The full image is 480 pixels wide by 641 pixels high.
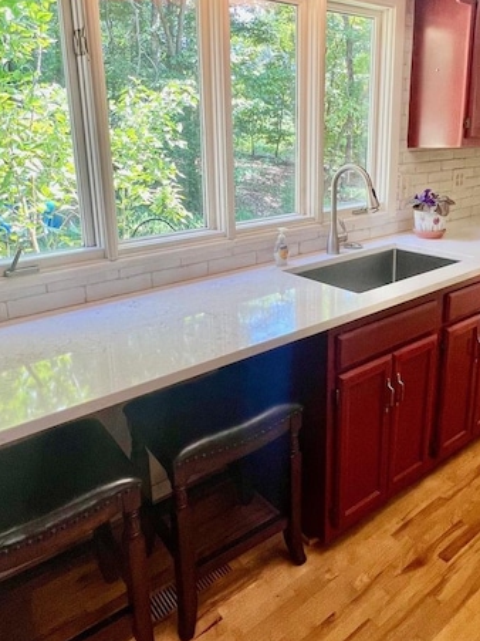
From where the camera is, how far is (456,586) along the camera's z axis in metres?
1.78

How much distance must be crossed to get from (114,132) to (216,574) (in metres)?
1.60

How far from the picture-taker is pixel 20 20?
1.43 meters

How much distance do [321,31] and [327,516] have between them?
2012 millimetres

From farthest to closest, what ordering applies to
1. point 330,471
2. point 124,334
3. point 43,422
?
point 330,471, point 124,334, point 43,422

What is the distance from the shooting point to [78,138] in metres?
1.62

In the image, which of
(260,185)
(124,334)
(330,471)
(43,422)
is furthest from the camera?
(260,185)

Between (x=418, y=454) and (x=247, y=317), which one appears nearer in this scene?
(x=247, y=317)

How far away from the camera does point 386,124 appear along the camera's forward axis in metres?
2.45

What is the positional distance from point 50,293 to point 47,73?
73 cm

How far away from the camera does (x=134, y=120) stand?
172 centimetres

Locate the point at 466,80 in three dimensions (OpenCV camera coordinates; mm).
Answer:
(1114, -1191, 2283)

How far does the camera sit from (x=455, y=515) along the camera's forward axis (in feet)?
6.75

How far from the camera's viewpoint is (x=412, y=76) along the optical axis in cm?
244

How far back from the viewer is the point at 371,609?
5.59 ft

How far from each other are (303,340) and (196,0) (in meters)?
1.35

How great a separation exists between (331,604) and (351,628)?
0.31ft

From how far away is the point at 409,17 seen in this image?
235cm

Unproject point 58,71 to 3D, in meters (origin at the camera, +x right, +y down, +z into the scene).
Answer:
(-0.61, -0.84, 1.53)

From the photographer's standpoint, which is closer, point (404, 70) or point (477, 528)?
point (477, 528)

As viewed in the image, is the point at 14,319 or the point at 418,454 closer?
the point at 14,319

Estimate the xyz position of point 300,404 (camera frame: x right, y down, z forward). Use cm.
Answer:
(19, 26, 163)

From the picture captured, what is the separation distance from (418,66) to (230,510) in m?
2.33
